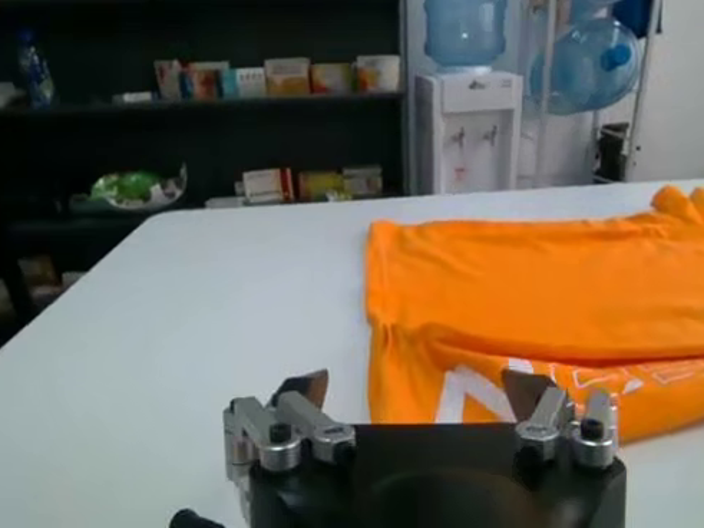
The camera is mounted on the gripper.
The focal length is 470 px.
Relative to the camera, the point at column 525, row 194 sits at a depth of 615 mm.
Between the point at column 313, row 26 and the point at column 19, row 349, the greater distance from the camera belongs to the point at column 313, row 26.
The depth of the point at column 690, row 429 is 232 mm.
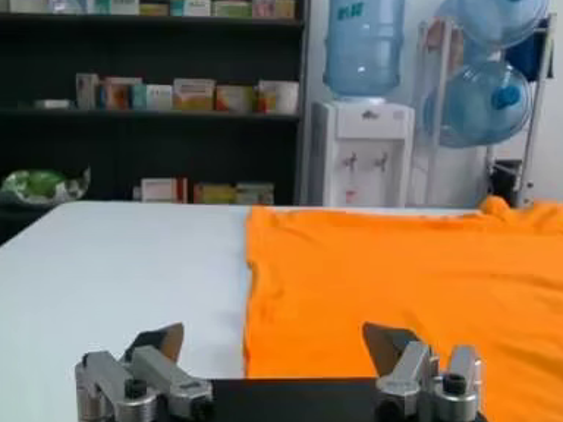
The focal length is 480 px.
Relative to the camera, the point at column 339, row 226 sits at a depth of 635 mm.
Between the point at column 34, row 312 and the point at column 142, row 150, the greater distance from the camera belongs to the point at column 142, row 150.
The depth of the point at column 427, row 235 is 614 mm.
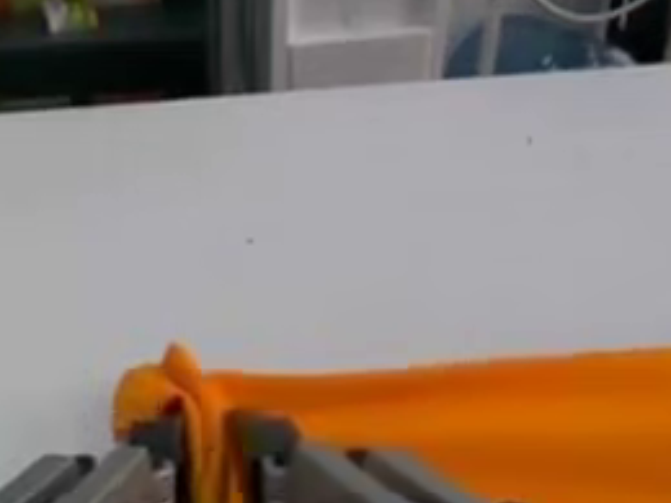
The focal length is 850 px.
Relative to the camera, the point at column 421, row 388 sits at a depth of 260 mm.
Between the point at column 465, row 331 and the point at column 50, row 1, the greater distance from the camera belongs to the point at column 50, row 1.
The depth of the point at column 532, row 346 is 265 mm.
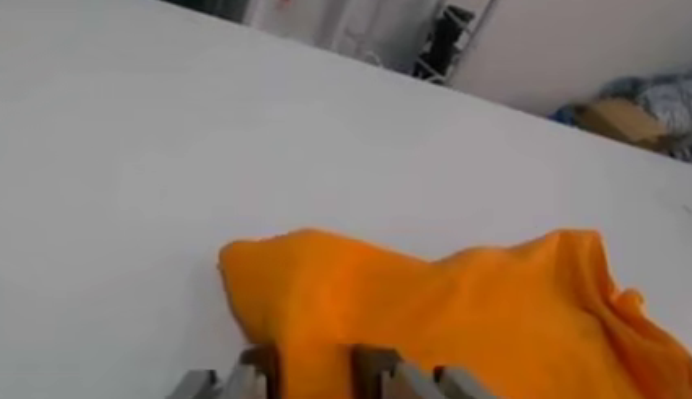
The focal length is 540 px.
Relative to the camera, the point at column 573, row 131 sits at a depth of 737 mm.
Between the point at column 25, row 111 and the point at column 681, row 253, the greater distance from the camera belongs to the point at column 681, row 253.
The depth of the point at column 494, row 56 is 2254 mm.
